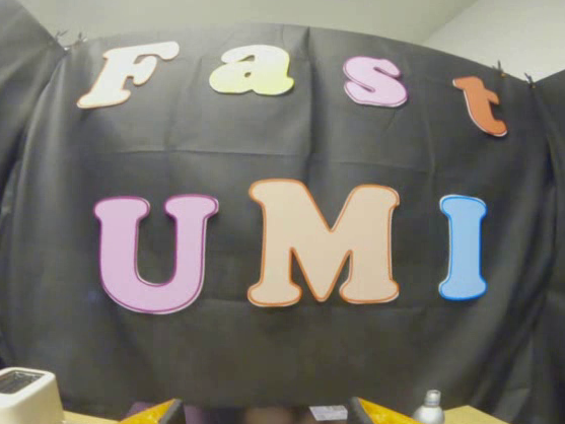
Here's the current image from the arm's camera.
Along the viewing direction, how far away is the white toaster near (13, 411)? 25 cm.
depth of the small bottle near (429, 409) 41 cm.
Point (173, 386) is how far from the camera? 60 cm.
Would you say point (462, 250) sits under 110 cm away from the camera? Return a boolean. True
